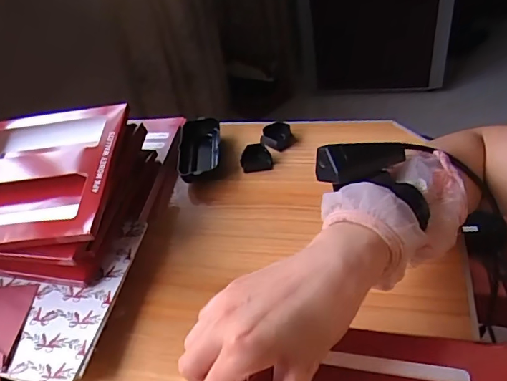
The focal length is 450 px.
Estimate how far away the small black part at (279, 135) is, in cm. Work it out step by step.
Endpoints: (260, 138), (295, 138)
Physical size ≈ 4.7 cm
Size in the image = 295 - 260 = 35 px
Depth = focal length · physical size / size in the image = 450 · 4.7 / 35 = 60.4 cm
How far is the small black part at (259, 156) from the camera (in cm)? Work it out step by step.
Endpoints: (240, 159), (273, 159)
Physical size ≈ 4.2 cm
Size in the image = 273 - 240 = 33 px
Depth = focal length · physical size / size in the image = 450 · 4.2 / 33 = 57.3 cm
